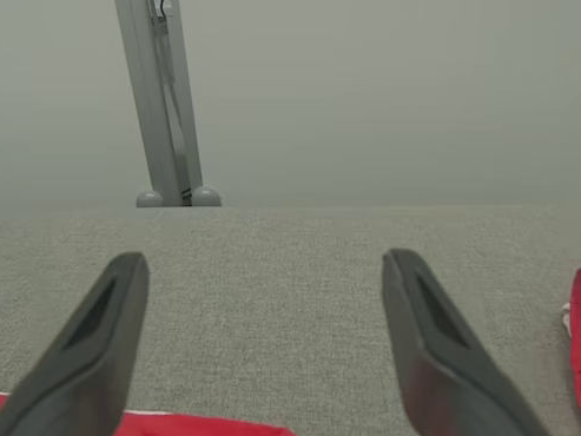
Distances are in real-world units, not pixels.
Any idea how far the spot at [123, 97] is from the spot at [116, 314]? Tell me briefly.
roughly 27.5 inches
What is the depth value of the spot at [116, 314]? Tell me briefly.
Close to 3.4 inches.
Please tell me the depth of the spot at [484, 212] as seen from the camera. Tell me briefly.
Around 18.6 inches.
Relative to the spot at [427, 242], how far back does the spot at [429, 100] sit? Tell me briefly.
Around 11.1 inches deeper.
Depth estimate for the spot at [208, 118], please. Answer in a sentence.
The depth is 29.7 inches.
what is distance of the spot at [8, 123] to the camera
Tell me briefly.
Approximately 30.1 inches.
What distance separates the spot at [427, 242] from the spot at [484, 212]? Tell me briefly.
approx 3.0 inches
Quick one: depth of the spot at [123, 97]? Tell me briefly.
29.0 inches from the camera.
